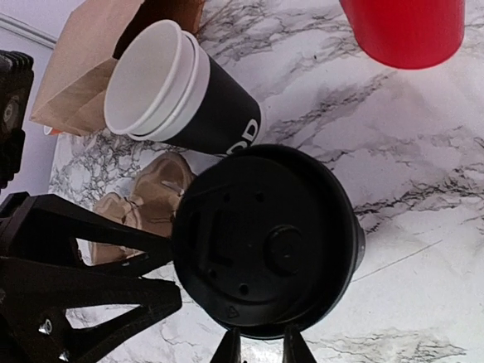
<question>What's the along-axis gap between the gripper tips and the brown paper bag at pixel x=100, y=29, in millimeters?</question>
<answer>That'd be 289 millimeters.</answer>
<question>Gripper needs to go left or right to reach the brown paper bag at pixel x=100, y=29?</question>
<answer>Left, no doubt.</answer>
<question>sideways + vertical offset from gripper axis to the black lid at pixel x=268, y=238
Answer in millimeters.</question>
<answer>It's 3 millimeters right and 25 millimeters up.</answer>
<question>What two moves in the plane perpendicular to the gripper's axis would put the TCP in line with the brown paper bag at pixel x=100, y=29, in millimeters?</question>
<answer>Go 201 millimeters left and 155 millimeters up.</answer>
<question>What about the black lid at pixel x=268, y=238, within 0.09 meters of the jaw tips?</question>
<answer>yes</answer>
